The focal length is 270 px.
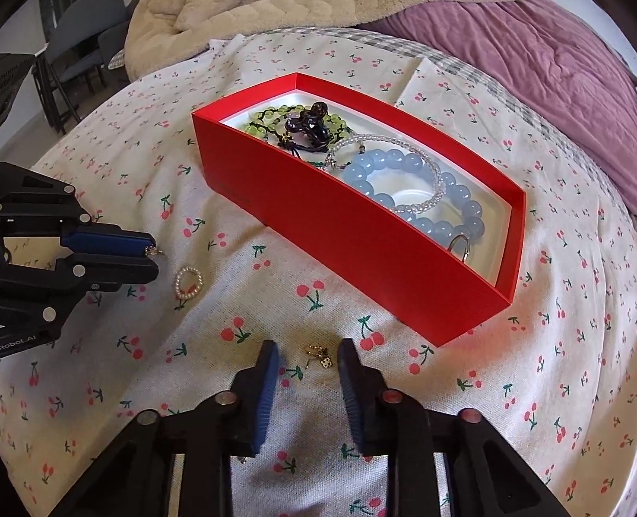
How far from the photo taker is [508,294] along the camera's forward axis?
0.261ft

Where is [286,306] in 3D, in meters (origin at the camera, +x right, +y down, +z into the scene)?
(-0.015, 0.023, 0.124)

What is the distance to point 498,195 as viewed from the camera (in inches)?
5.19

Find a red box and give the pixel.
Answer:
(351, 252)

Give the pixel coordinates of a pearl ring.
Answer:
[187, 282]

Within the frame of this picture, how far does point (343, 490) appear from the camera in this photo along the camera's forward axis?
0.264 feet

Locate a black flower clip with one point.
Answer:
(308,120)

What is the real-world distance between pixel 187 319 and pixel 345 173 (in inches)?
4.17

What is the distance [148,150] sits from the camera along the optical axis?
0.605ft

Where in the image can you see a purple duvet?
(545, 63)

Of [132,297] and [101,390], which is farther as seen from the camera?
[132,297]

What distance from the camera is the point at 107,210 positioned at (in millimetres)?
147

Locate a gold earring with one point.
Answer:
(320,355)

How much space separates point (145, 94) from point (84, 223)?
0.354 meters

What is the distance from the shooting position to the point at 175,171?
0.525 ft

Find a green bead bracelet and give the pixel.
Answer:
[264,119]

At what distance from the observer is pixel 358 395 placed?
80mm

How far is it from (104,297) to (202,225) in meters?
0.077

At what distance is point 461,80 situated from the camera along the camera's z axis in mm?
241

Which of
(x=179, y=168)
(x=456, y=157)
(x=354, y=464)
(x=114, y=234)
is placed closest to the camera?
(x=354, y=464)

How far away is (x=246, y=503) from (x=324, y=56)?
0.429m

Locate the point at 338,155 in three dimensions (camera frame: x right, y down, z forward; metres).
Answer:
(0.011, -0.056, 0.137)

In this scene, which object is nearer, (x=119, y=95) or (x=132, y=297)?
(x=132, y=297)
